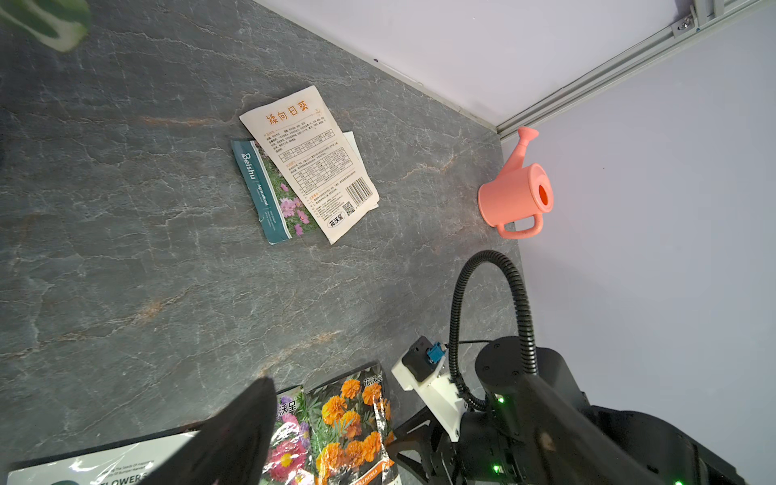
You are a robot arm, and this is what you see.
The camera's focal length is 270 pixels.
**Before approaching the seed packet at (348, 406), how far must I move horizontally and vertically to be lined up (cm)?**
left by 5.1 cm, down by 22.9 cm

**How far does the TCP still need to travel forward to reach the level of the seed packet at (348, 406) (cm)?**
14.5 cm

